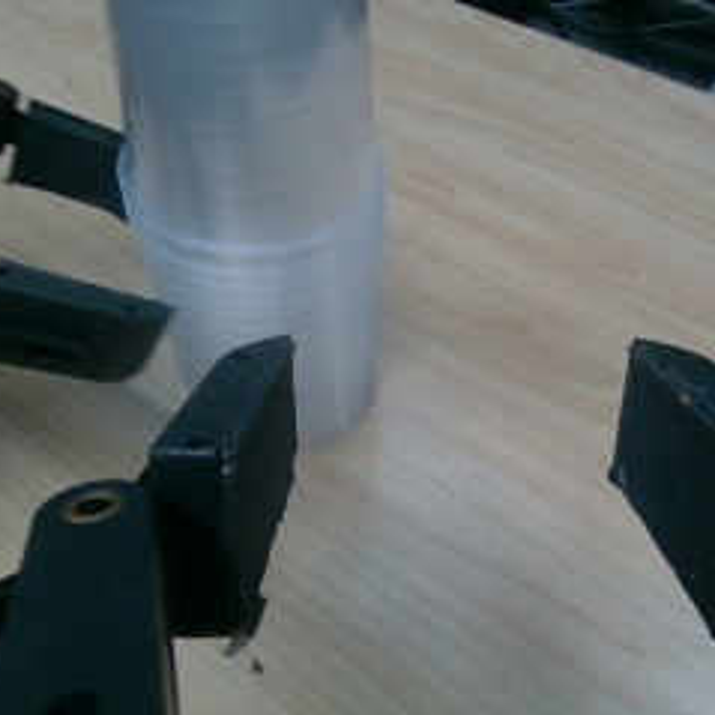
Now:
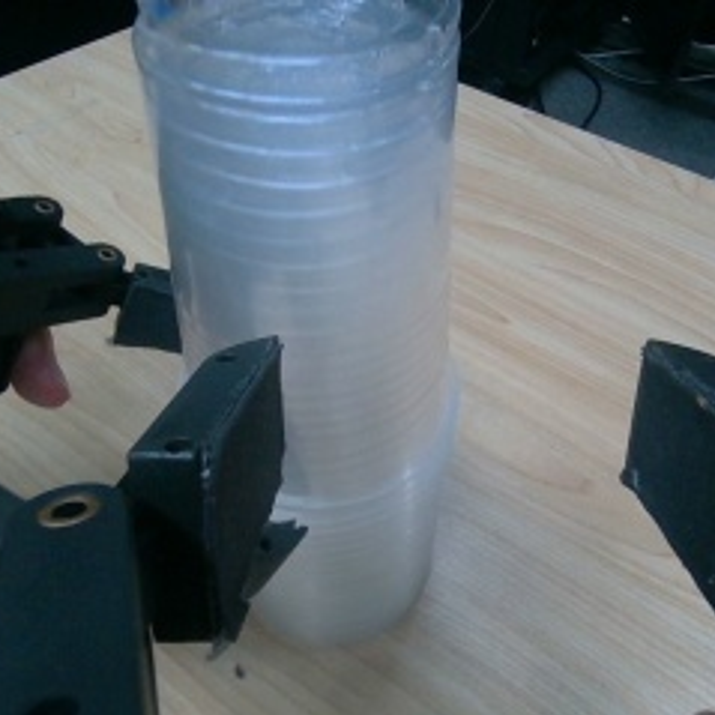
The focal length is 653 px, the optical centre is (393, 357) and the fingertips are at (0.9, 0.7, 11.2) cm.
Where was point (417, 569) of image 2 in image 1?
[362, 378]
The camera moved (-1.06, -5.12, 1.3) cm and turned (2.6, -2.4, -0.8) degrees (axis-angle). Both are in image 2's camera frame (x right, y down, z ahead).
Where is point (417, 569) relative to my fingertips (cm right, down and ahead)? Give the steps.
In image 1: (362, 378)
Lens distortion: small
Without the rotation = (362, 378) rotated by (-2.6, 2.4, 0.8) degrees = (389, 407)
Shift in y = 407 − 569 = -162 px
Pixels from centre = 407 − 357 = 50 px
Depth = (focal length × move down − pixels from centre × move ahead) / shift = (653 × (-5.12) − 50 × 1.3) / (-162) = (-3343.36 − 65) / (-162) = -3408.36 / (-162) = 21.0 cm
Right of the camera = (x − centre x) × depth / focal length = (417 − 393) × 21.0 / 653 = 0.8 cm
Down from the camera = (y − centre y) × depth / focal length = (569 − 357) × 21.0 / 653 = 6.8 cm
From the fingertips = (right, down, depth) − fingertips = (0.8, 6.8, 21.0) − (0.9, 0.7, 11.2) = (-0.1, 6.1, 9.8) cm
Between the fingers? no
